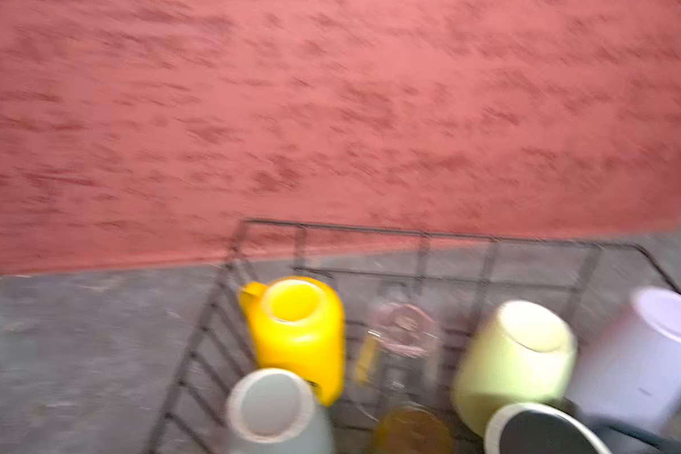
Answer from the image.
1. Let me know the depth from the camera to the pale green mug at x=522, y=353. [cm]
29.4
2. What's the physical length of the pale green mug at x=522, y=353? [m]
0.122
